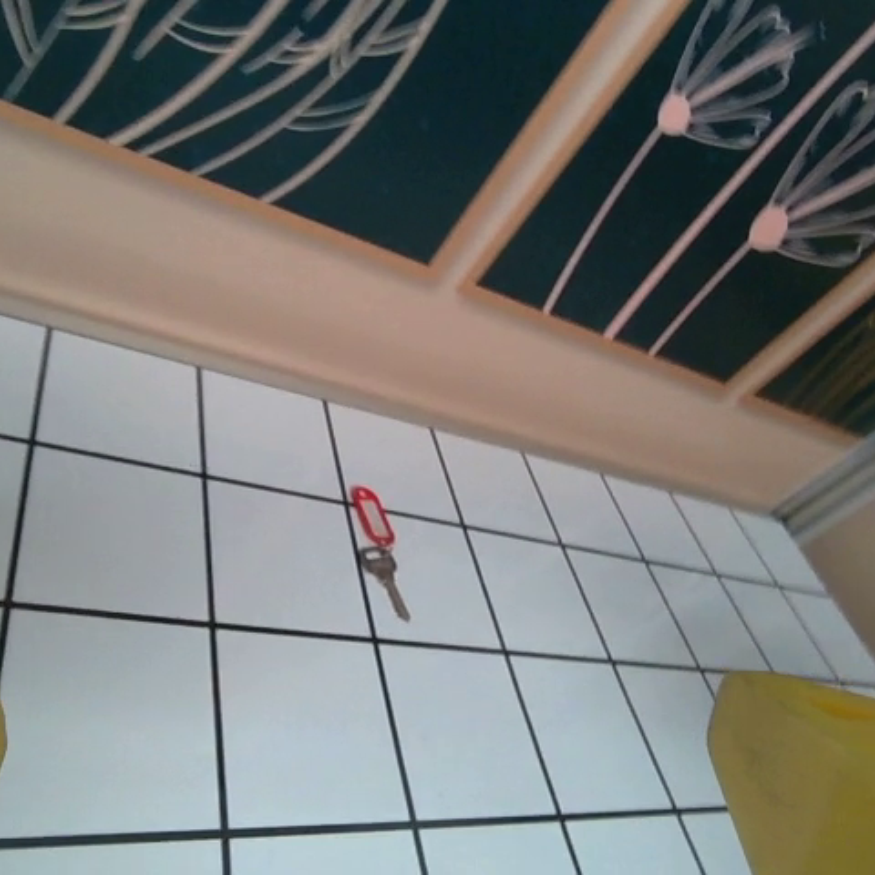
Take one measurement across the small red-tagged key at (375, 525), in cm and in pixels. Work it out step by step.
Real span ≈ 4.7 cm
Opposite edges: (359, 486), (385, 547)
Apparent span = sqrt((385 - 359)^2 + (547 - 486)^2) = 66 px
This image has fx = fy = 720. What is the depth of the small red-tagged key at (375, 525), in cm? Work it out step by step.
Depth = focal length * real span / apparent span = 720 * 4.7 / 66 = 51.3 cm
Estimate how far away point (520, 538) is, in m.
0.56
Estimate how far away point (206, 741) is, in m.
0.33
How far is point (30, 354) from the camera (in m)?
0.44
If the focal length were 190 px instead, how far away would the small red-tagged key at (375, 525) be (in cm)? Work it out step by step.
Depth = focal length * real span / apparent span = 190 * 4.7 / 66 = 13.5 cm
